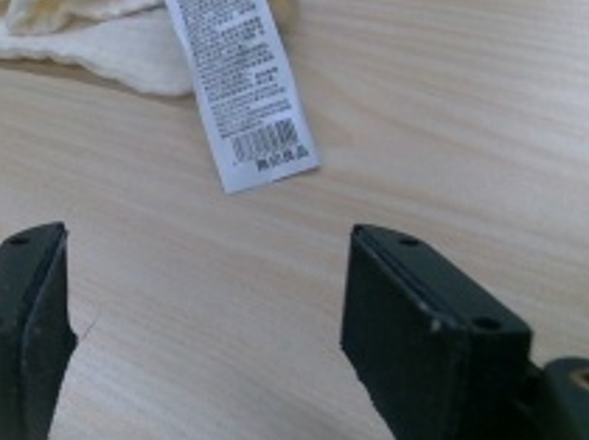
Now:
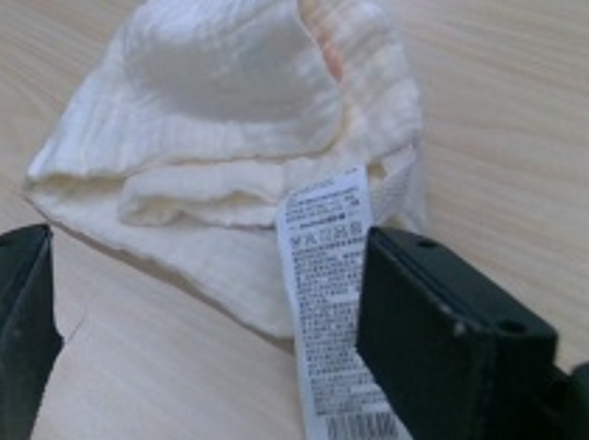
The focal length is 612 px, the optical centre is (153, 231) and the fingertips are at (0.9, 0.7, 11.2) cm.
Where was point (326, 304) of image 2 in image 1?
[215, 34]
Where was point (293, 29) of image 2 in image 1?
out of view
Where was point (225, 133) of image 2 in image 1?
out of view
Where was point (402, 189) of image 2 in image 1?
out of view
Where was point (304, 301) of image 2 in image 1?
[195, 38]
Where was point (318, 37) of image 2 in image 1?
out of view
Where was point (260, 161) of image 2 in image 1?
out of view
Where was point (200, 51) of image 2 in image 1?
out of view
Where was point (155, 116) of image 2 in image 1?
out of view
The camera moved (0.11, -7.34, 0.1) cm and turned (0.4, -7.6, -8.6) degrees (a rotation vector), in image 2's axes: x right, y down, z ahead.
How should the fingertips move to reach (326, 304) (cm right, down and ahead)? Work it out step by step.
In image 1: (215, 34)
Lens distortion: small
Corrected for the turn = (215, 34) rotated by (-0.4, 7.6, 8.6) degrees = (328, 52)
Shift in y = 52 - 304 = -252 px
Pixels from centre = 52 - 231 = -179 px
Depth = (focal length * move down - pixels from centre * move ahead) / shift = (612 * (-7.34) - (-179) * 0.1) / (-252) = (-4492.08 - (-17.9)) / (-252) = -4474.18 / (-252) = 17.8 cm
Right of the camera = (x - centre x) * depth / focal length = (326 - 153) * 17.8 / 612 = 5.0 cm
Down from the camera = (y - centre y) * depth / focal length = (304 - 231) * 17.8 / 612 = 2.1 cm
From the fingertips = (right, down, depth) - fingertips = (5.0, 2.1, 17.8) - (0.9, 0.7, 11.2) = (4.1, 1.4, 6.6) cm
Between the fingers? no
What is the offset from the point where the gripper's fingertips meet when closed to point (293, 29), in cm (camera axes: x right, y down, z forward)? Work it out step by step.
In image 1: out of view, so can't triangulate
Depth ≈ 19.2 cm
Right of the camera = (x - centre x) * depth / focal length = (293 - 153) * 19.2 / 612 = 4.4 cm
Down from the camera = (y - centre y) * depth / focal length = (29 - 231) * 19.2 / 612 = -6.3 cm
From the fingertips = (right, down, depth) - fingertips = (4.4, -6.3, 19.2) - (0.9, 0.7, 11.2) = (3.5, -7.0, 8.0) cm
Between the fingers? no
